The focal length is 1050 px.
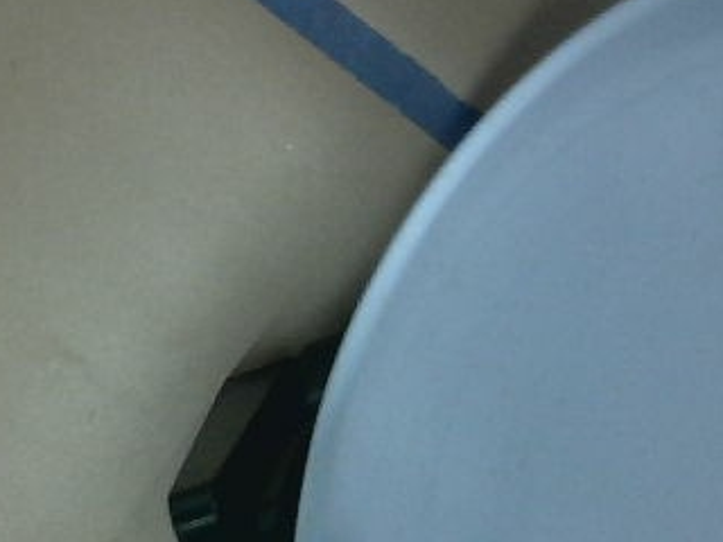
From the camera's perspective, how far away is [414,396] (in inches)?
6.70

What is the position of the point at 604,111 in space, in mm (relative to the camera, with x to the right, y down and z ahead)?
(37, -25, 169)

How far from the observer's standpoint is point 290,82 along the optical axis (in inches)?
8.39

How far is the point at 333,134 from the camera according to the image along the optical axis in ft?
0.705

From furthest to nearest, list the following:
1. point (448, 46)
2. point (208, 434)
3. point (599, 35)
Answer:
point (448, 46)
point (208, 434)
point (599, 35)

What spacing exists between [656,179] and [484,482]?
5.7cm

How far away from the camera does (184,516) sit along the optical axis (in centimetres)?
15.4

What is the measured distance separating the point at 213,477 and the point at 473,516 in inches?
1.88

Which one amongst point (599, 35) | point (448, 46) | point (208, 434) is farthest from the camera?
point (448, 46)

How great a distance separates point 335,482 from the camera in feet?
0.535

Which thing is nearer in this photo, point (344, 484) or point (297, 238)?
point (344, 484)

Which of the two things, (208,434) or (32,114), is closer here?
(208,434)

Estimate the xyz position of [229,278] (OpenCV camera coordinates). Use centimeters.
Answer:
(-2.8, 0.2, 21.9)

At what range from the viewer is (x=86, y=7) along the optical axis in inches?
8.28

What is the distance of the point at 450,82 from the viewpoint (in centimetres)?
21.4

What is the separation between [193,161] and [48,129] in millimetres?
31

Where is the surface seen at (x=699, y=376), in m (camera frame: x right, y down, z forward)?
(0.058, 0.018, 0.189)

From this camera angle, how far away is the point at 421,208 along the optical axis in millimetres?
161

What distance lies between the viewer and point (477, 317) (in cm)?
17.3

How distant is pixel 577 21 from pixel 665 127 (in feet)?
0.157

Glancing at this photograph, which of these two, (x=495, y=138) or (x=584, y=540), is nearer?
(x=495, y=138)

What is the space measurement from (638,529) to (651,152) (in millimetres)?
67

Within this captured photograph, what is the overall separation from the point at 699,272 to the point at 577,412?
0.031m
